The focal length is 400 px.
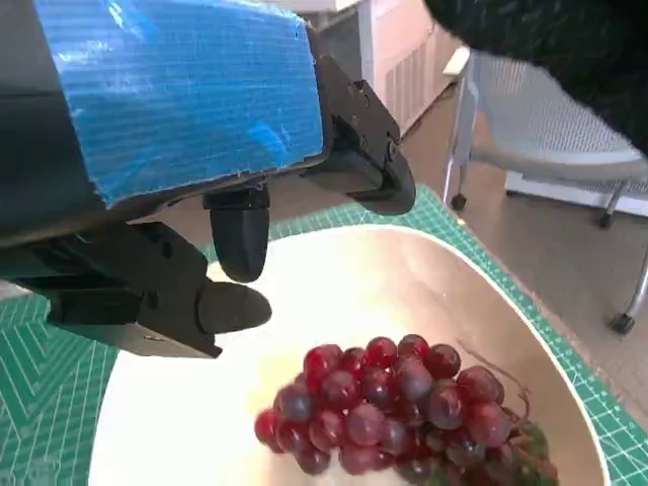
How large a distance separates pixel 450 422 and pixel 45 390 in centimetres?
29.2

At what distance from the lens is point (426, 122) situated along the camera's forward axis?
214.3cm

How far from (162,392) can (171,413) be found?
0.014 meters

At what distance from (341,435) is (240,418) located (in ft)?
0.303

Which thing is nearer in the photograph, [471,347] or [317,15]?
[471,347]

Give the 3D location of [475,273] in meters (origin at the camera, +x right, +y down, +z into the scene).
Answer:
(0.099, 0.018, 0.256)

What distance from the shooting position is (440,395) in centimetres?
19.3

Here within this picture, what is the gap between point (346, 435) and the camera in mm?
189

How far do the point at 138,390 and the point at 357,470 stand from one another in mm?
131

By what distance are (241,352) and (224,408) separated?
42 millimetres

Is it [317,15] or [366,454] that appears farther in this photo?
[317,15]

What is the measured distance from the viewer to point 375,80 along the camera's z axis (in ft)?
5.224

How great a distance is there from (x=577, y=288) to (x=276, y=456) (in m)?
1.422

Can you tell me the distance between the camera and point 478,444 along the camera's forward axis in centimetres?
18.4

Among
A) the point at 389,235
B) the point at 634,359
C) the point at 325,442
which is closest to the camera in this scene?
the point at 325,442

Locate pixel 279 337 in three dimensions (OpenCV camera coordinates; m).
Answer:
(-0.032, 0.069, 0.298)

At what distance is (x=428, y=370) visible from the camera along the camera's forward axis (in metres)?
0.215

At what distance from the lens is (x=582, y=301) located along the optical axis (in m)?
1.298

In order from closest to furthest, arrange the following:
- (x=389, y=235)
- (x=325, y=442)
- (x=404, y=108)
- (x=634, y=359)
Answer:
(x=325, y=442)
(x=389, y=235)
(x=634, y=359)
(x=404, y=108)

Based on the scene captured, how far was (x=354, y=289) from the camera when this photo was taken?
30.8cm

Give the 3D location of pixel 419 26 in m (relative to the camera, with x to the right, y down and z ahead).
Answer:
(0.448, -1.010, 1.818)

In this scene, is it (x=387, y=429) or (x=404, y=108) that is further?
(x=404, y=108)

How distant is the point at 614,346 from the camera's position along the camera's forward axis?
3.803 feet
